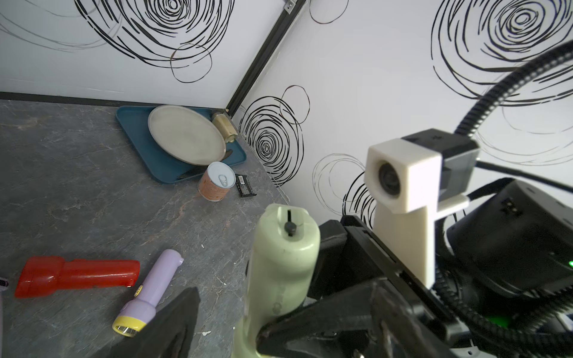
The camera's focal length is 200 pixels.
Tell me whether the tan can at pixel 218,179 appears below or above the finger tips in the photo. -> Above.
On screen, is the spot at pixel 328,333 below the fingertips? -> Yes.
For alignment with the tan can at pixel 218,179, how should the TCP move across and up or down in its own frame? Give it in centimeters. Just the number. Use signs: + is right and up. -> (-16.1, -12.9)
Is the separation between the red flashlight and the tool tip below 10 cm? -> No.
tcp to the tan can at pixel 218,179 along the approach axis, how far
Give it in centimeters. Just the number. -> 37.2
